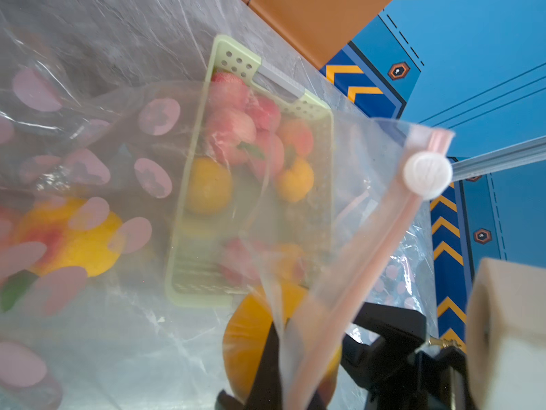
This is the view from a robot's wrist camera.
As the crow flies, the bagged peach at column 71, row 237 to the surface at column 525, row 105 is 35.4 in.
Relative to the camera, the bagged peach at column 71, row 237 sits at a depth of 9.2 in.
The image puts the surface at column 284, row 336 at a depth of 3.3 in.
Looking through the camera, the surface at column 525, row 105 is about 20.6 in away.
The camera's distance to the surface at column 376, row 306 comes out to 5.5 in.
